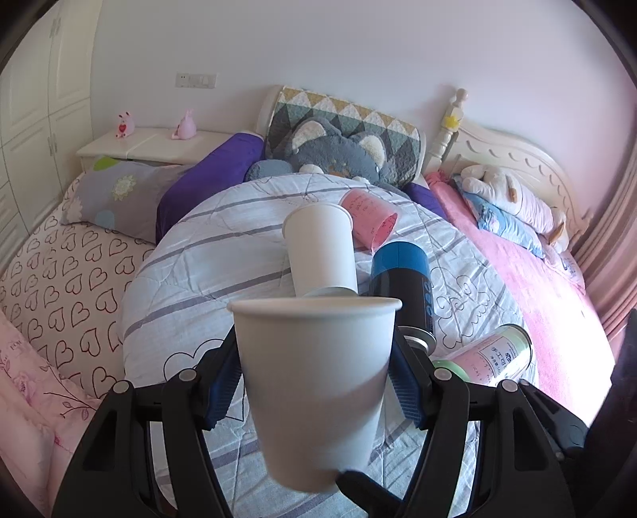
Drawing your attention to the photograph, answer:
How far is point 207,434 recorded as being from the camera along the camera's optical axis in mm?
124

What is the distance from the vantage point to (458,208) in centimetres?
91.7

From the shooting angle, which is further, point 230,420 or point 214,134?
point 214,134

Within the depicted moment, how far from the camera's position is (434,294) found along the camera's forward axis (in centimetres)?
28.0

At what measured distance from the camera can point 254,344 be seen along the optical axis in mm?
79

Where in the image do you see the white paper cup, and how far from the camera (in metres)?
(315,383), 0.074 metres

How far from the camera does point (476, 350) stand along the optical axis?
163 mm

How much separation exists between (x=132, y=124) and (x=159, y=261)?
54.47 inches

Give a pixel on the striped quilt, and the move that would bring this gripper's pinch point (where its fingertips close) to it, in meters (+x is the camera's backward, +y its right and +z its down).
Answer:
[191, 279], offset (-0.077, -0.113, -0.020)

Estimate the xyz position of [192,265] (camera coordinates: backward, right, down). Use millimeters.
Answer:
(-218, -117, 3)

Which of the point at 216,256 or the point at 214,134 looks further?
the point at 214,134

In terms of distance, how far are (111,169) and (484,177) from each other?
1.727 metres

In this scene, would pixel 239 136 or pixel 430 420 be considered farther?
pixel 239 136

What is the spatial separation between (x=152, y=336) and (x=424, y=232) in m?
0.403

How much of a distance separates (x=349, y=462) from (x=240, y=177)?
768mm

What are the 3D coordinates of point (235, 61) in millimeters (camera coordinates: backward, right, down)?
(-832, -370, -958)

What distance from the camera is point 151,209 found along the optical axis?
702 mm

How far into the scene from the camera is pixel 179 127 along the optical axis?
929 mm

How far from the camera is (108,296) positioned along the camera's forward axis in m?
0.554
